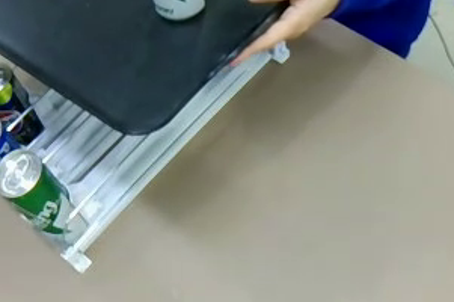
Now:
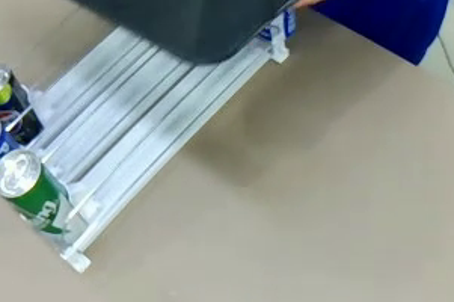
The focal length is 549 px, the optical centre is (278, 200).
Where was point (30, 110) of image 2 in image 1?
[31, 111]
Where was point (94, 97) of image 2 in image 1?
hidden
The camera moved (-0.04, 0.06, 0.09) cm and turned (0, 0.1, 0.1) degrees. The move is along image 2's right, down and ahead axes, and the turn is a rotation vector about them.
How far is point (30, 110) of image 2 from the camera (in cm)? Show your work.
In image 1: (31, 111)
Lens distortion: too large to triangulate
Estimated depth ≈ 63.4 cm
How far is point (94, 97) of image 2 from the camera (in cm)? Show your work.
In image 1: hidden, so can't triangulate
Estimated depth ≈ 68.7 cm
